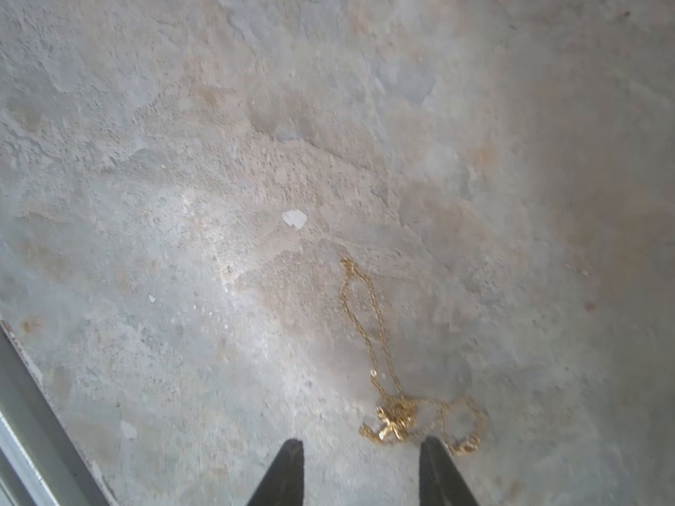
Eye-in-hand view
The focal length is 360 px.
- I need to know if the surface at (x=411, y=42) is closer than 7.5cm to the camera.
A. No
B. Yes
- A. No
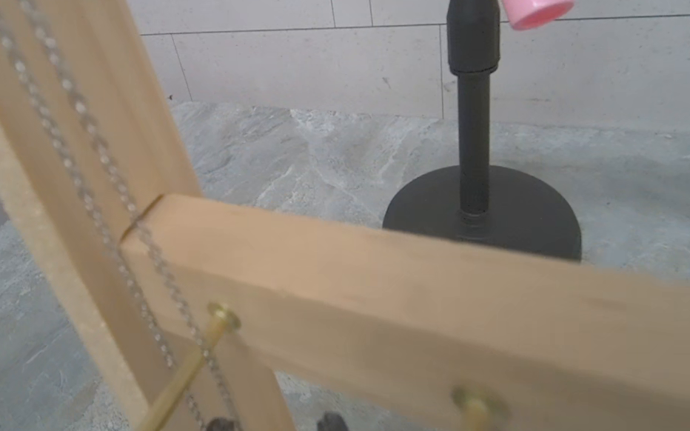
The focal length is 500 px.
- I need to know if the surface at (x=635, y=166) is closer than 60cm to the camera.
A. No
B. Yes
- B. Yes
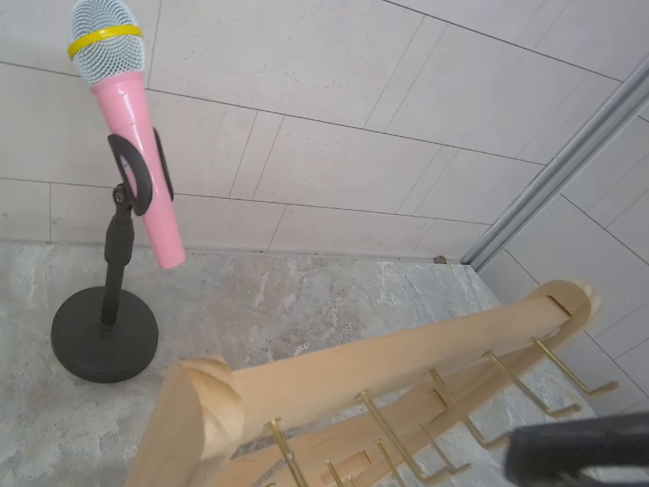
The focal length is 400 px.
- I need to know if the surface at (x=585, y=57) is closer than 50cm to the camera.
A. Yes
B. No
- B. No
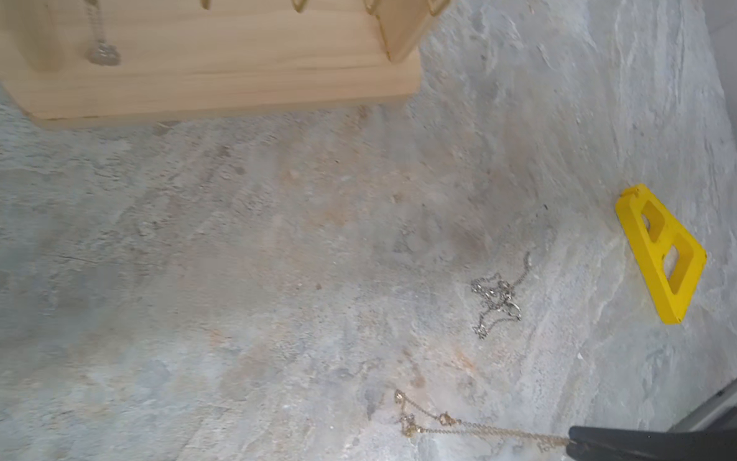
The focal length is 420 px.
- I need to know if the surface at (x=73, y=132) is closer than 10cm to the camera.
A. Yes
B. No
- B. No
